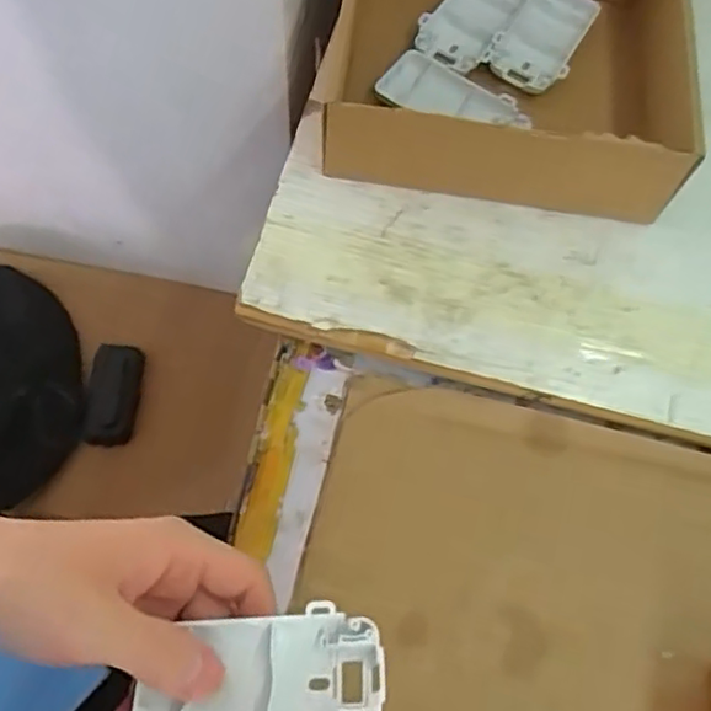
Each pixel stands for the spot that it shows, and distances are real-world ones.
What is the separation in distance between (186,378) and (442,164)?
546 mm

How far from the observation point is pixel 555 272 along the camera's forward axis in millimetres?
436

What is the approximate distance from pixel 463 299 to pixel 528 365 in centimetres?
5.2

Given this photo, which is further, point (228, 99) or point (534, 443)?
point (228, 99)

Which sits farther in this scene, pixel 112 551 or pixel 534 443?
pixel 534 443

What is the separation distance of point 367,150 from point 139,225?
0.399 meters

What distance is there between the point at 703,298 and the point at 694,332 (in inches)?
0.99

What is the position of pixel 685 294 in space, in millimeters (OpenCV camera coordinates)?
(194, -37, 437)

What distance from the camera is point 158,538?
1.052 feet

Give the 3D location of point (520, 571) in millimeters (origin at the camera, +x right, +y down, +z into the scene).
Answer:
(84, 107, 393)

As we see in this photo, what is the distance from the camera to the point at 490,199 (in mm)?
449

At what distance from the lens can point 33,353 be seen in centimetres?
81.7

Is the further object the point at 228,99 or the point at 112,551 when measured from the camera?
the point at 228,99

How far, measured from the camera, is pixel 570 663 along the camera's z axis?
37.6 centimetres

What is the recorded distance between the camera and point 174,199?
70.5cm

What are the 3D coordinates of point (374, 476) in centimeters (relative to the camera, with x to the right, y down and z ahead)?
(1.0, 6.2, 40.5)

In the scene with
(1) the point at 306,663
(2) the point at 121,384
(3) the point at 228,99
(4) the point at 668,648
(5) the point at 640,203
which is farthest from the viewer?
(2) the point at 121,384

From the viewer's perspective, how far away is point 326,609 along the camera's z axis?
1.019 feet

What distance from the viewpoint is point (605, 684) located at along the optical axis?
0.371 metres

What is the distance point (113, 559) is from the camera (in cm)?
31.0

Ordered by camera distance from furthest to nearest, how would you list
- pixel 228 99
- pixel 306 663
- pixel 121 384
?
pixel 121 384, pixel 228 99, pixel 306 663

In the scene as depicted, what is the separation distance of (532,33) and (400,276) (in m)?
0.208

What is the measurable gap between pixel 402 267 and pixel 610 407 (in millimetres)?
138
